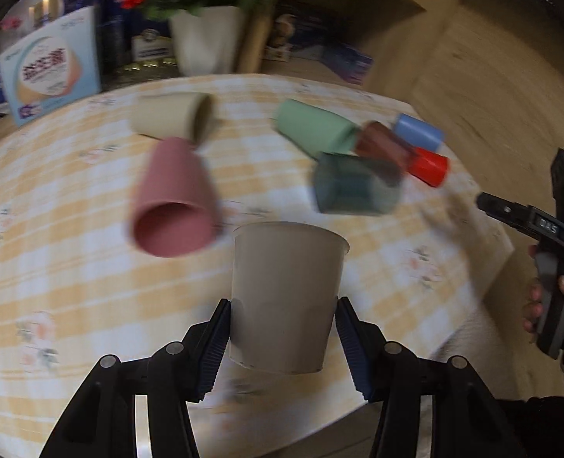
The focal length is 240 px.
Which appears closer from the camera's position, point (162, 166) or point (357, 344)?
point (357, 344)

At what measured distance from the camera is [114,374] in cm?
5.5

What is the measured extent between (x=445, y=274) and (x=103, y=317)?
0.403 m

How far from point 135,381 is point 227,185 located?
0.224 metres

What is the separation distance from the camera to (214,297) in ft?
0.626

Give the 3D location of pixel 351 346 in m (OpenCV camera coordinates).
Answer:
(0.029, 0.049, 0.088)

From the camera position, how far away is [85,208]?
198mm

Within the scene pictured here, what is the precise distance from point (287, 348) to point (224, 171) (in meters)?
0.223

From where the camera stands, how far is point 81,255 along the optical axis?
0.172 meters

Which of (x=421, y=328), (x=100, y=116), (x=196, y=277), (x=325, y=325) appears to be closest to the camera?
(x=325, y=325)

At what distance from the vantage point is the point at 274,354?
0.094m

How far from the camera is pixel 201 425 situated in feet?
0.424

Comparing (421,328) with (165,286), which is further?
(421,328)

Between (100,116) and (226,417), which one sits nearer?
(226,417)

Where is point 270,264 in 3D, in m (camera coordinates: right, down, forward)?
(-0.005, 0.016, 0.105)

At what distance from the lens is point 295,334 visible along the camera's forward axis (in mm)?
97

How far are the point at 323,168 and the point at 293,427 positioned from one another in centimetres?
24.8

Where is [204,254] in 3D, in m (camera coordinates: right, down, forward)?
(-0.071, 0.023, 0.209)

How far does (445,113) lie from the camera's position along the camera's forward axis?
0.537 meters

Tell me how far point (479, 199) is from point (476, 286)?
0.193m

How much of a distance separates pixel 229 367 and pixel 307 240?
129 millimetres

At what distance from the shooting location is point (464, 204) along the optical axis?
0.398 m

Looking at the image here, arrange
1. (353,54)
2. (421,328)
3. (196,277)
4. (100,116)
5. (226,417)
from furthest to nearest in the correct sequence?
(353,54)
(100,116)
(421,328)
(196,277)
(226,417)
